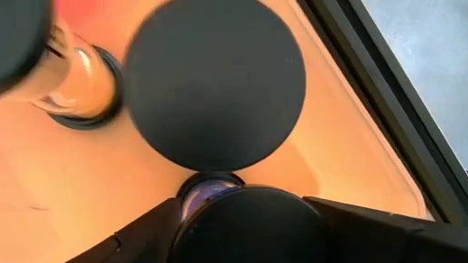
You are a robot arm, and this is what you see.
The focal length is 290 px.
Check the distance from my fingertips to the black cylinder at pixel (251,257).
3.2 cm
